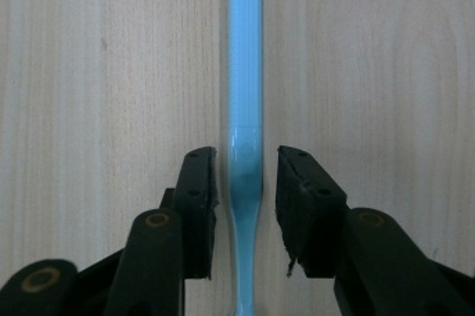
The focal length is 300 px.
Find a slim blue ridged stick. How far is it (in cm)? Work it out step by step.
Position in the image: (247, 178)
Opposite edges: (229, 149), (261, 149)
Size in the image = 261 - 229 = 32 px
Physical size ~ 1.1 cm
Distance from the camera = focal length * physical size / size in the image = 300 * 1.1 / 32 = 10.3 cm
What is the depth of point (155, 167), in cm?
12.0
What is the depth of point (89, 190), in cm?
11.9
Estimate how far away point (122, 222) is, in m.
0.119
